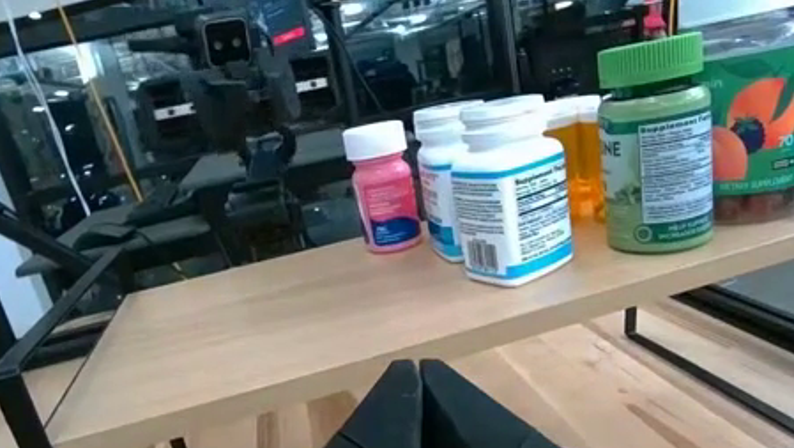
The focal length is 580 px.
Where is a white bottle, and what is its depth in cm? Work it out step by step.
Position in the image: (510, 174)
Edges: (499, 101), (523, 282)
Apparent span = sqrt((523 - 499)^2 + (282 - 101)^2) = 183 px
Physical span: about 8.3 cm
Depth = focal length * physical span / apparent span = 580 * 8.3 / 183 = 26.3 cm
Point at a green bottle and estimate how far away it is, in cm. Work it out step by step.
Position in the image: (655, 121)
Edges: (652, 41), (660, 251)
Apparent span = sqrt((660 - 652)^2 + (251 - 41)^2) = 210 px
Physical span: about 9.5 cm
Depth = focal length * physical span / apparent span = 580 * 9.5 / 210 = 26.2 cm
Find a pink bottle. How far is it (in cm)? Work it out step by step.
Position in the image: (377, 140)
Edges: (371, 124), (396, 251)
Apparent span = sqrt((396 - 371)^2 + (251 - 124)^2) = 129 px
Physical span: about 8.0 cm
Depth = focal length * physical span / apparent span = 580 * 8.0 / 129 = 36.0 cm
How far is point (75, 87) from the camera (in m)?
3.162
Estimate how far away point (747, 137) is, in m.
0.276
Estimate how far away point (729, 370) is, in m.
0.425
